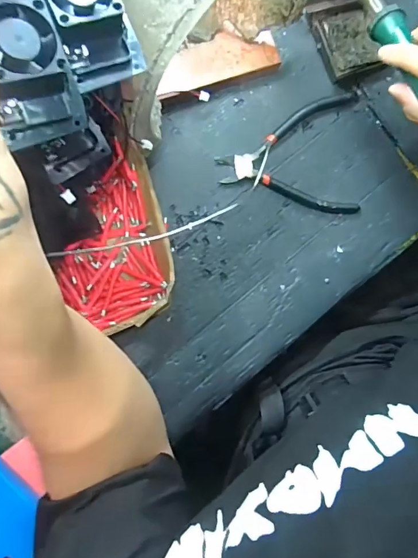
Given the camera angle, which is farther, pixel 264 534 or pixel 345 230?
pixel 345 230

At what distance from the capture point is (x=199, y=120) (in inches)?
17.17

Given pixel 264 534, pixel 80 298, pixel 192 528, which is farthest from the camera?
pixel 80 298

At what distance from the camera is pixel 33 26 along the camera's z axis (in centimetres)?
23.0

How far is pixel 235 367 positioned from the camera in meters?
0.44

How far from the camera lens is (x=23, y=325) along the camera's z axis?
0.709 ft

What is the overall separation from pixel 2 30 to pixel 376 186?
1.200 ft

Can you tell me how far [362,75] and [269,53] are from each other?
108 mm

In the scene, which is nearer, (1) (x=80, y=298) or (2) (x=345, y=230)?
(1) (x=80, y=298)

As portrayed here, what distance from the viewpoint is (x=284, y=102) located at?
0.44 metres

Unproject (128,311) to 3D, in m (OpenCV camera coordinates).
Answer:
(-0.072, 0.029, 0.404)

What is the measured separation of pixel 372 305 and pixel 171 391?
253 mm

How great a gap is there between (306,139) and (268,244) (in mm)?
120

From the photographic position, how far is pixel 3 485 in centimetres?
40.8

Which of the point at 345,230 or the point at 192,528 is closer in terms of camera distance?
the point at 192,528

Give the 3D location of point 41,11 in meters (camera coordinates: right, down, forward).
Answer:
(-0.089, -0.143, 0.228)

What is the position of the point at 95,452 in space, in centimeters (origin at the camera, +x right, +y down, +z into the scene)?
(-7.6, 11.6, 30.9)

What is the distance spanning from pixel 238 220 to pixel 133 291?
0.408 ft

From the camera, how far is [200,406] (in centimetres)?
43.5

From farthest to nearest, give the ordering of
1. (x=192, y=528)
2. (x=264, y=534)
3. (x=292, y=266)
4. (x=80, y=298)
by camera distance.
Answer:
(x=292, y=266), (x=80, y=298), (x=192, y=528), (x=264, y=534)

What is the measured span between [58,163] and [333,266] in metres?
0.28

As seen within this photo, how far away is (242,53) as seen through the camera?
41.8 cm

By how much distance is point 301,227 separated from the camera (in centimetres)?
44.4
